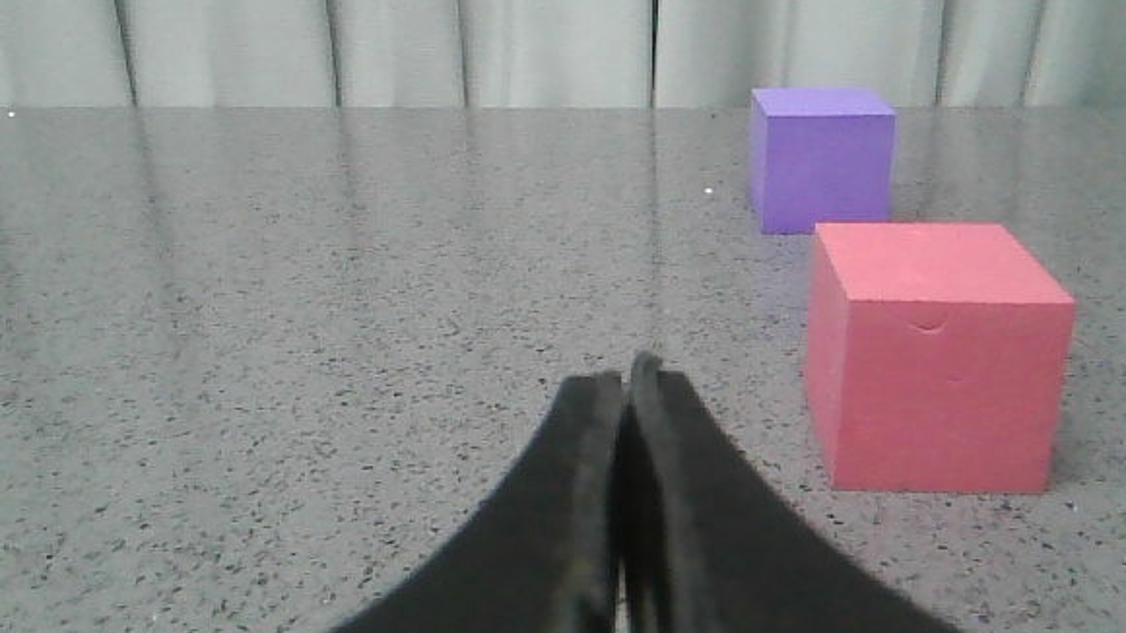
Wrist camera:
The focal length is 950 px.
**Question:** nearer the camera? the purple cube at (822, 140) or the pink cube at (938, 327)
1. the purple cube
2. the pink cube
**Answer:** 2

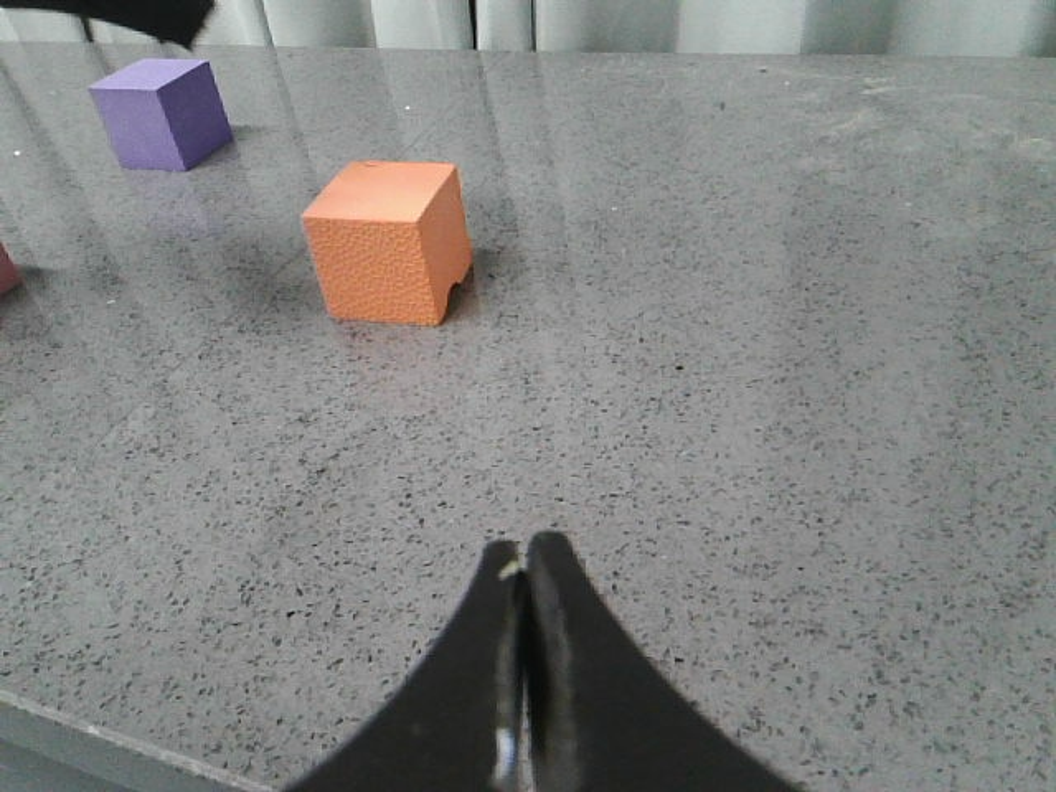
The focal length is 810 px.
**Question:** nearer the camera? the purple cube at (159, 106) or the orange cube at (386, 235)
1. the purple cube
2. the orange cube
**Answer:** 2

